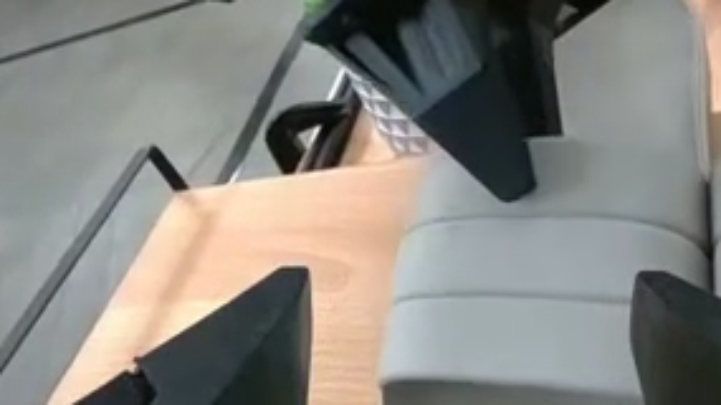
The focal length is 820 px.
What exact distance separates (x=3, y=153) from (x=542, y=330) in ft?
10.739

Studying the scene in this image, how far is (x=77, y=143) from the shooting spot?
2.939 meters

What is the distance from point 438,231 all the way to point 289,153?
0.482 meters

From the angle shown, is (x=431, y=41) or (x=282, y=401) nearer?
(x=282, y=401)

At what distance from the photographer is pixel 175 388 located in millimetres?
73

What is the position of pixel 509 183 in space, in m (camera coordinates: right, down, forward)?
(0.043, -0.006, 0.235)

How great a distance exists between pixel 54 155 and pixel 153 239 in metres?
2.678

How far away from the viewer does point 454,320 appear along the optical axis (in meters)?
0.243

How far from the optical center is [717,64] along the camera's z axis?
57.4 centimetres

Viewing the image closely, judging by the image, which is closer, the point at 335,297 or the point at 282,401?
the point at 282,401

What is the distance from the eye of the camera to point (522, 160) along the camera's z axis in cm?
23.3

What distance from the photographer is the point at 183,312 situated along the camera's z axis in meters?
0.405

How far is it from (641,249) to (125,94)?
3007 millimetres

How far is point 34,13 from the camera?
4.209 m

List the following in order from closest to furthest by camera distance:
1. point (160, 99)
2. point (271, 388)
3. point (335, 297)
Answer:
point (271, 388) → point (335, 297) → point (160, 99)

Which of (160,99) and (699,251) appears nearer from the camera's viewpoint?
(699,251)

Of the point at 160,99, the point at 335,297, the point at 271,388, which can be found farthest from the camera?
the point at 160,99

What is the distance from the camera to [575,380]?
0.706 ft

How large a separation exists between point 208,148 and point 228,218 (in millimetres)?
2109

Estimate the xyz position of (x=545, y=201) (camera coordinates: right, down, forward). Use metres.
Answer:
(0.055, -0.001, 0.243)

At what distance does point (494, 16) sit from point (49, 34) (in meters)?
3.999

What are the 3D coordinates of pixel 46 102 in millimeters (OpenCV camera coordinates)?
(-1262, -406, 3339)

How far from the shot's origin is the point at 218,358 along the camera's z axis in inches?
3.12
